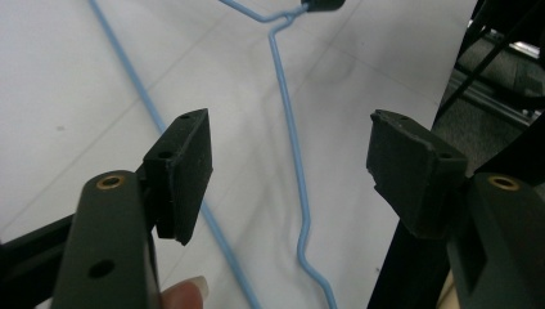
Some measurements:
- Would you say pixel (x=201, y=201) sits under 8.2 in away from the camera? True or false?
- True.
- What's the as-the-crow-flies distance from pixel (x=435, y=234) to pixel (x=531, y=110)? [inches]
- The distance is about 56.1 in.
- Determine whether pixel (x=22, y=173) or pixel (x=531, y=110) is closer to the camera.
- Pixel (x=22, y=173), it seems.
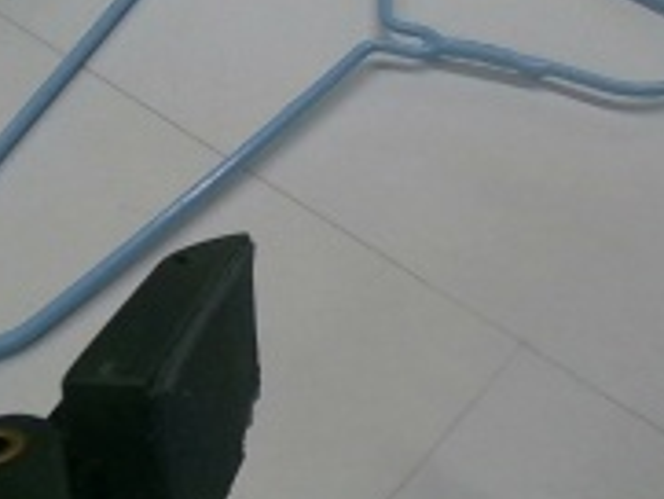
- Would you say pixel (x=625, y=401) sits under 10 in away from the camera? True or false?
- True.
- What's the as-the-crow-flies distance from pixel (x=390, y=20) to pixel (x=486, y=475)? [inches]
- The distance is about 6.0 in.
- Determine whether pixel (x=533, y=350) or pixel (x=221, y=188) is closer to the camera.
- Pixel (x=533, y=350), it seems.
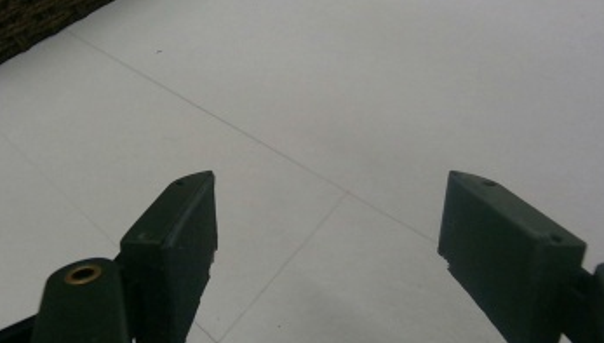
- Would you say pixel (x=469, y=56) sits under 20 in away from the camera? True or false?
- True.
- What's the as-the-crow-flies distance from pixel (x=469, y=56) to pixel (x=293, y=26)? [inches]
- The distance is about 5.0 in.
- Determine whether pixel (x=467, y=4) or pixel (x=120, y=295) is closer to the camera.
- Pixel (x=120, y=295), it seems.
